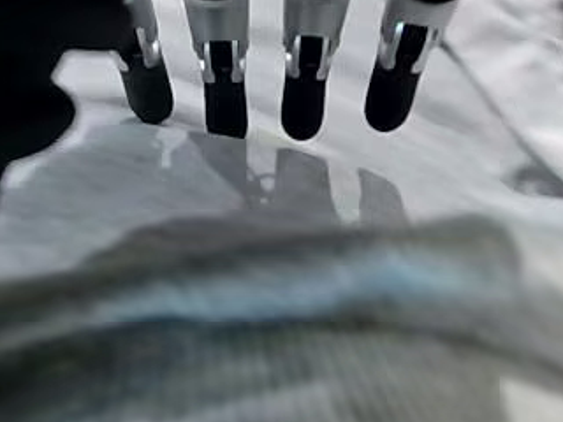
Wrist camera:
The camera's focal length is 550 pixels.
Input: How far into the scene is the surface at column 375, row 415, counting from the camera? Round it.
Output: Roughly 10 cm.
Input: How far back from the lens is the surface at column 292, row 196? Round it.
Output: Roughly 17 cm.
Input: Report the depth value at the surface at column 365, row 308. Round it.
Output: Roughly 12 cm.
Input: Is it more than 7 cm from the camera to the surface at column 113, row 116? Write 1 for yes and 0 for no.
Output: 1
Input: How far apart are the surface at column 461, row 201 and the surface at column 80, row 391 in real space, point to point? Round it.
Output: Roughly 15 cm.
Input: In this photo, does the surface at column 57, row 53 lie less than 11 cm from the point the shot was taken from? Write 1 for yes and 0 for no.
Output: 1
